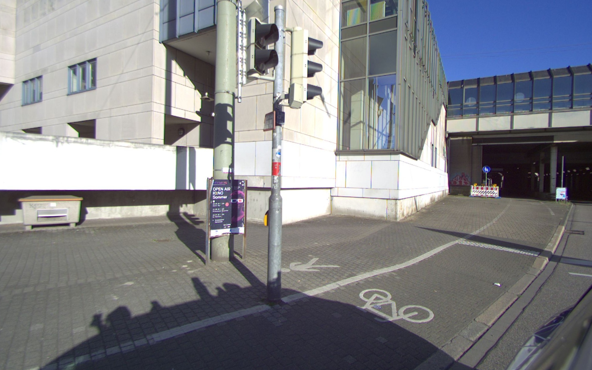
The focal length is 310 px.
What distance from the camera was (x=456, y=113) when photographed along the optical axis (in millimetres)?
26888

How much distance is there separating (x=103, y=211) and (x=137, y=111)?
4549 mm

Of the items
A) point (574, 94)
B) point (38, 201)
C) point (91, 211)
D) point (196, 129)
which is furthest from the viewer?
point (574, 94)

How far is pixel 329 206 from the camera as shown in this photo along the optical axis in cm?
1192

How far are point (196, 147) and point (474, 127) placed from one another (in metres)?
23.3

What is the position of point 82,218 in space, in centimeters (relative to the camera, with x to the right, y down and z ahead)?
(-591, 90, 855)

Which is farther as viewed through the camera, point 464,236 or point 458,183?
point 458,183

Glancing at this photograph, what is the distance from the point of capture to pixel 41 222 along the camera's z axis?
7196 millimetres

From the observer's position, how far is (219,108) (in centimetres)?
486

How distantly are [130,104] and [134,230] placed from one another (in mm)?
6761

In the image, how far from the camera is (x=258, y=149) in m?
9.04

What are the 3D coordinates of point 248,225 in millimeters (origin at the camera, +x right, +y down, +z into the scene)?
(-1275, 1051, 8405)

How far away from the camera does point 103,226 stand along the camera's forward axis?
7647mm

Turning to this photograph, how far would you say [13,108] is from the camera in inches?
699

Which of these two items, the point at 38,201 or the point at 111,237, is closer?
the point at 111,237

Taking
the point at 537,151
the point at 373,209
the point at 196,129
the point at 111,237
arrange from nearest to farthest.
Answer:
the point at 111,237 < the point at 373,209 < the point at 196,129 < the point at 537,151

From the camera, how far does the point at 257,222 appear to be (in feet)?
29.4

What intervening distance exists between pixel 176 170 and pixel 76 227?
2721 mm

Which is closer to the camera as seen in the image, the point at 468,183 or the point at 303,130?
the point at 303,130

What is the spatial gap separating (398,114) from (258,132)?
5.04 meters

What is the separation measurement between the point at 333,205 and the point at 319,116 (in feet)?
11.2

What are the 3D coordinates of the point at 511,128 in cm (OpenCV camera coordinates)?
(1864, -473, 2696)

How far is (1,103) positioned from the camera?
61.3ft
